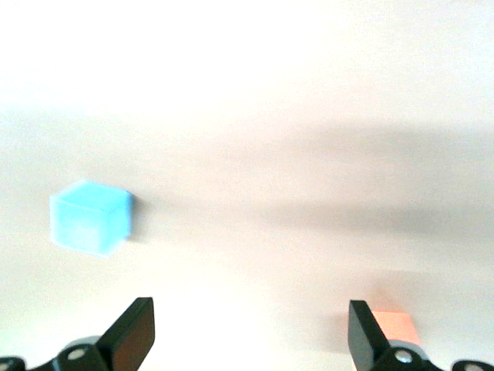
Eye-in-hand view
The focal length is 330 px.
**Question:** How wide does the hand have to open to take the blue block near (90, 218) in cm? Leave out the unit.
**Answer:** 9.7

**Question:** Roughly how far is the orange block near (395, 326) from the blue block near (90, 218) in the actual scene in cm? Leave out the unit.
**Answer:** 39.7

